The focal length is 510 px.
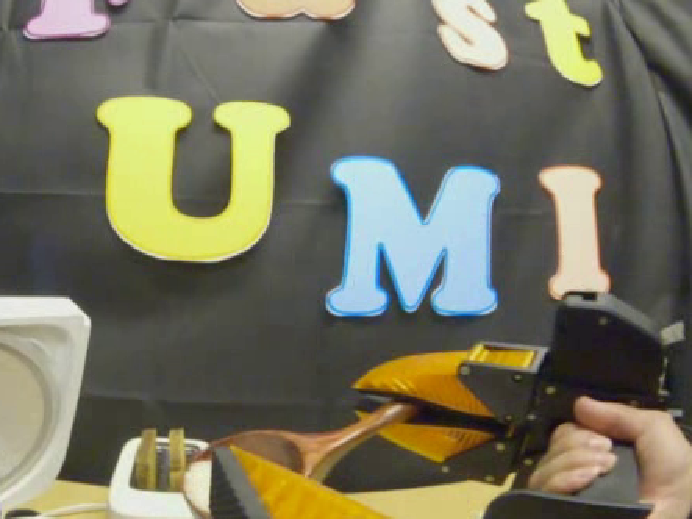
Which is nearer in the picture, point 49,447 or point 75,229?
point 49,447

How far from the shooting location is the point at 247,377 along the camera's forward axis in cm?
89.2

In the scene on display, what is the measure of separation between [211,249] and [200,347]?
0.20 meters

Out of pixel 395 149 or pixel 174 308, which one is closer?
pixel 174 308

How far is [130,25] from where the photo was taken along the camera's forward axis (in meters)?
0.85

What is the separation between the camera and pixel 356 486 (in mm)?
948

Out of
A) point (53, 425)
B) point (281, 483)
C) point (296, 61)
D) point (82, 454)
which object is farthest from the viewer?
point (296, 61)

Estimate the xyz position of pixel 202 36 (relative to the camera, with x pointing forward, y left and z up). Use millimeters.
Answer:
(898, 250, 514)

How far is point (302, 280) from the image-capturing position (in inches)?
36.31

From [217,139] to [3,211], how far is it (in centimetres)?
44.0

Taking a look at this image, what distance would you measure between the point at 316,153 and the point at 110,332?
21.31 inches

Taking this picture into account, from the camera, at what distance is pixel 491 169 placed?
1.03 metres

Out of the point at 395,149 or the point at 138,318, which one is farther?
the point at 395,149

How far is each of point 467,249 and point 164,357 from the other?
636 mm

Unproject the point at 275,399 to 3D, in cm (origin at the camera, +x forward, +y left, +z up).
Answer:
(90.5, 11.6, -29.4)

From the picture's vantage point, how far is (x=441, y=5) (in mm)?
1038

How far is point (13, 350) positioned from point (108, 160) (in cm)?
59.2

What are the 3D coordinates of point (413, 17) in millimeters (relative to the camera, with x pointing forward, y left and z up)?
(1020, -213, 585)

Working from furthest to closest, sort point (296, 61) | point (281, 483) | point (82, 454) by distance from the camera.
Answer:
point (296, 61) → point (82, 454) → point (281, 483)

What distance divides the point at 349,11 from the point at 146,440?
3.294ft

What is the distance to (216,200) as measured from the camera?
34.77 inches

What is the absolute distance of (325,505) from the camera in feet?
0.39

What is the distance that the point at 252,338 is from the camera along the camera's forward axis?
0.90m
